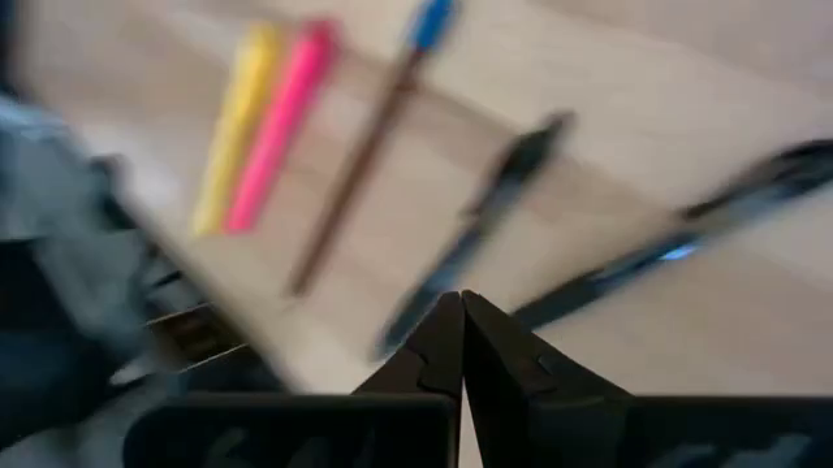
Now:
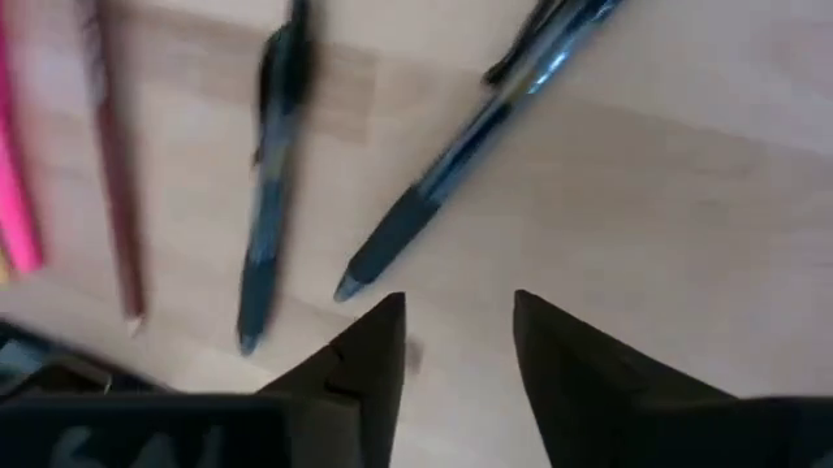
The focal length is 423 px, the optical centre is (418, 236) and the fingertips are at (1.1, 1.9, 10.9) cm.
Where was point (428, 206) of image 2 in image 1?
[590, 293]
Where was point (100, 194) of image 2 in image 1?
[323, 198]
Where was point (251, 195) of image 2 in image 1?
[447, 235]
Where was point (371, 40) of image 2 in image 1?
[596, 160]
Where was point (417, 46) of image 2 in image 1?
[632, 173]
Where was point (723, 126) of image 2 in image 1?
out of view
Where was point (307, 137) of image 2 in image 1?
[512, 207]
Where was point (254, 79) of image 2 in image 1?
[492, 158]
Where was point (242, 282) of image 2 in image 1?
[406, 300]
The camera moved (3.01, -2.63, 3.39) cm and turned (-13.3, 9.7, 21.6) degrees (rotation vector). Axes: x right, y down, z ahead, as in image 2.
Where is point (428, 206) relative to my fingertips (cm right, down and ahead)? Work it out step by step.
In image 1: (590, 293)
Lens distortion: small
Corrected for the turn = (590, 293) rotated by (13.3, -9.7, -21.6) degrees = (504, 144)
Disparity in x = 504 − 428 = 76 px
Pixels from centre = 504 − 418 = 86 px
Depth = (focal length × move right − pixels from centre × move ahead) / disparity = (423 × 3.01 − 86 × 3.39) / 76 = (1273.23 − 291.54) / 76 = 981.69 / 76 = 12.9 cm
Right of the camera = (x − centre x) × depth / focal length = (428 − 418) × 12.9 / 423 = 0.3 cm
Down from the camera = (y − centre y) × depth / focal length = (206 − 236) × 12.9 / 423 = -0.9 cm
Offset = (right, down, depth) − fingertips = (0.3, -0.9, 12.9) − (1.1, 1.9, 10.9) = (-0.8, -2.8, 2.0) cm
If I closed now, would that point be between the fingertips? no
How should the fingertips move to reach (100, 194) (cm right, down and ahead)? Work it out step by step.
In image 1: (323, 198)
Lens distortion: small
Corrected for the turn = (323, 198) rotated by (13.3, -9.7, -21.6) degrees = (212, 149)
Disparity in x = 212 − 100 = 112 px
Pixels from centre = 212 − 418 = -206 px
Depth = (focal length × move right − pixels from centre × move ahead) / disparity = (423 × 3.01 − (-206) × 3.39) / 112 = (1273.23 − (-698.34)) / 112 = 1971.57 / 112 = 17.6 cm
Right of the camera ≈ -13.4 cm
Down from the camera ≈ -1.8 cm
Offset = (right, down, depth) − fingertips = (-13.4, -1.8, 17.6) − (1.1, 1.9, 10.9) = (-14.5, -3.7, 6.7) cm
If I closed now, would that point be between the fingertips? no
